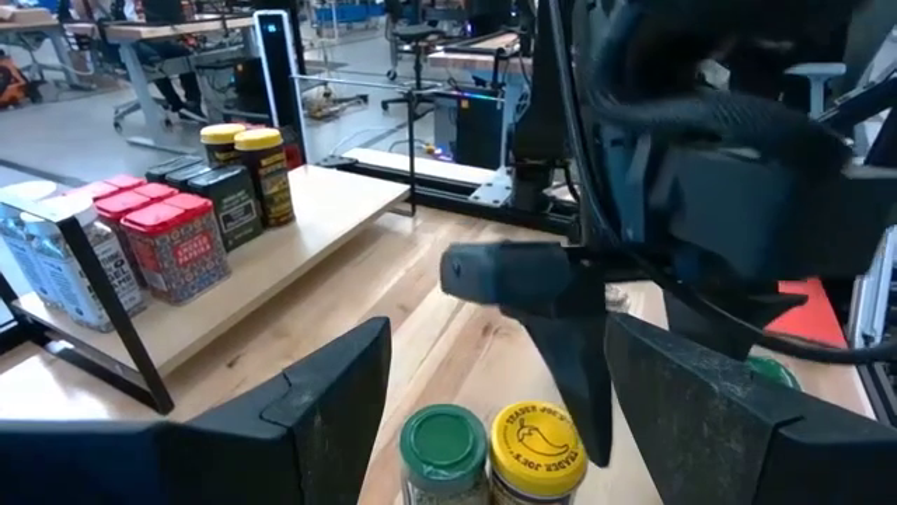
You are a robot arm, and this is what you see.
**Question:** Project the fingertip-to-yellow-lidded jar at (537,453) vector onto the approach axis: how long is it? (in centimetres)
**Answer:** 7.7 cm

**Question:** Up or down, and how much, to bring the fingers in line with the green-lidded spice jar at (443,432) in the wrist camera picture? (in centimetres)
**Answer:** down by 10.6 cm

**Question:** Sideways, where's the white-lidded jar at (32,190) compared to the fingertips? (in centimetres)
**Answer:** left by 35.9 cm

**Question:** Where's the green-lidded spice jar at (443,432) relative to the claw, left or right?
**Answer:** left

**Question:** To line the hand up with the yellow-lidded jar at (537,453), how far left or right, and how far up or down? (in centimetres)
**Answer:** right by 3.1 cm; down by 10.9 cm

**Question:** tcp to the green-lidded spice jar at (443,432) along the approach axis, how far
(in centimetres)
**Answer:** 8.8 cm

